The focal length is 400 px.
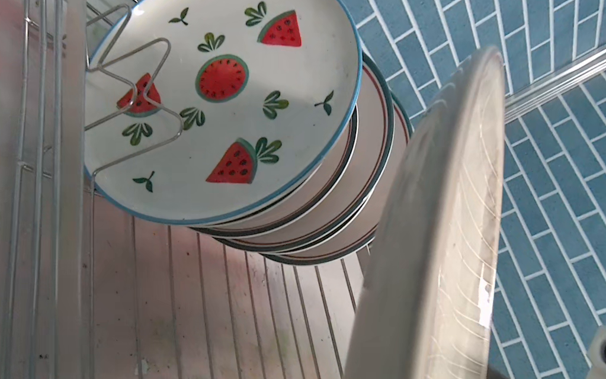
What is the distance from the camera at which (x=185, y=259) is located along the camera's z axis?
35.9 centimetres

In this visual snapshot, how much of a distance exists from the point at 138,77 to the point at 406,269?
31.4 centimetres

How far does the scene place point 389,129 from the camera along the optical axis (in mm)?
329

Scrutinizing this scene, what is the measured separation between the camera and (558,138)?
0.74m

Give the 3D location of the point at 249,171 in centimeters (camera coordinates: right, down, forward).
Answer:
(-3.4, -0.9, 27.1)

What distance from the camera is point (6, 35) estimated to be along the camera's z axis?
1.042 ft

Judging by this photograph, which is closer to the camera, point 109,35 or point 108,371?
point 108,371

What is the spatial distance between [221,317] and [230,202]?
144 mm

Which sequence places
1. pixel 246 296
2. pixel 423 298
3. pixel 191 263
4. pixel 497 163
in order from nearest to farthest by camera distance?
pixel 423 298, pixel 497 163, pixel 191 263, pixel 246 296

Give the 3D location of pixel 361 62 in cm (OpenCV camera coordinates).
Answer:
(4.0, -7.7, 27.0)

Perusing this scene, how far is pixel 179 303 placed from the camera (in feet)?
1.09

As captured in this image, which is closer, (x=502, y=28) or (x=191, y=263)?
(x=191, y=263)

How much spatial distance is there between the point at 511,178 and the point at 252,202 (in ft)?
2.25

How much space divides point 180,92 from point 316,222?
0.446 feet

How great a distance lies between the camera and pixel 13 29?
324 mm

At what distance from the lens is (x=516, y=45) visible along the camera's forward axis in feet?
2.30

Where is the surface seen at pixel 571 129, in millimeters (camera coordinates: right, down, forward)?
(526, -106, 737)

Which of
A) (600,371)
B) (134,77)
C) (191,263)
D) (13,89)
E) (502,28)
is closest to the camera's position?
(600,371)

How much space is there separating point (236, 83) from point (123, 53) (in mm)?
99

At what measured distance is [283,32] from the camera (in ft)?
1.04

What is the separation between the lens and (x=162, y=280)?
32.7 cm

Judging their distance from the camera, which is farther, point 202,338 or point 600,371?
point 202,338

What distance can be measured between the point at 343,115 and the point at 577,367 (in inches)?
25.19
